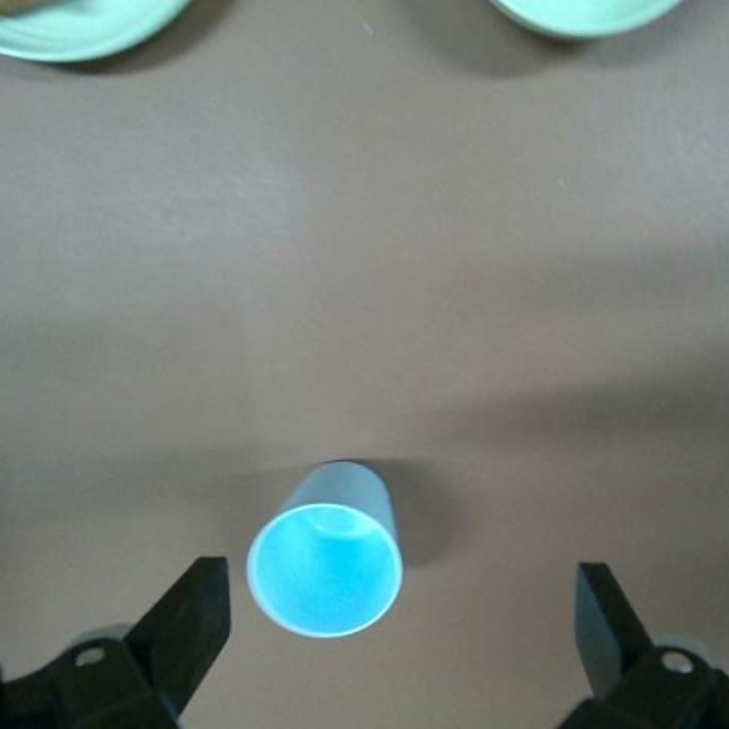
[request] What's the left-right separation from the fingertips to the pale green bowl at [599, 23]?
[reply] Right: 88 millimetres.
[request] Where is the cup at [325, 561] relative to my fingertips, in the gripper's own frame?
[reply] Left: 60 millimetres, down: 71 millimetres and forward: 190 millimetres.
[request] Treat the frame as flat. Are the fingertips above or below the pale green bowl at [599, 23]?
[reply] Below.
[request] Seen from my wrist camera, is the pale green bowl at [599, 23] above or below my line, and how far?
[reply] Up: 222 millimetres.
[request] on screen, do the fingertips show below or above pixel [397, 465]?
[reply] Below.
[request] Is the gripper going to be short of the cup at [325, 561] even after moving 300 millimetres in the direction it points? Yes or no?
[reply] No.
